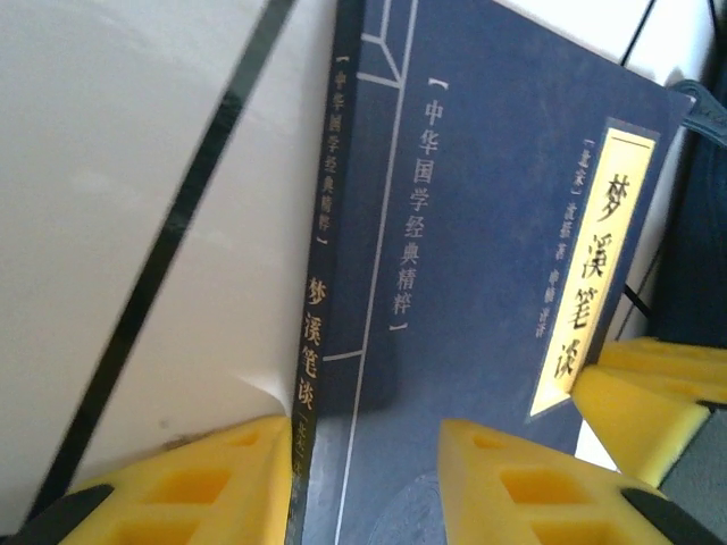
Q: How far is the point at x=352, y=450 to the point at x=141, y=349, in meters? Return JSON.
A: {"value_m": 0.047}
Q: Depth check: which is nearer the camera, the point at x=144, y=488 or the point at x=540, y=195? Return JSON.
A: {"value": "point at x=144, y=488"}
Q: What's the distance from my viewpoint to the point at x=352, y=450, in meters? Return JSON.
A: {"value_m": 0.093}
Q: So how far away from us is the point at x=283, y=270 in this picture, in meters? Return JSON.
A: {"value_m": 0.081}
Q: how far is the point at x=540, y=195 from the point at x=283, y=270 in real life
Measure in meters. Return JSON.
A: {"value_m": 0.065}
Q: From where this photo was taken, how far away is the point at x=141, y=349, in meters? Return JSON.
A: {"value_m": 0.069}
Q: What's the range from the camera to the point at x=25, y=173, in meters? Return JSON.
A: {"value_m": 0.054}
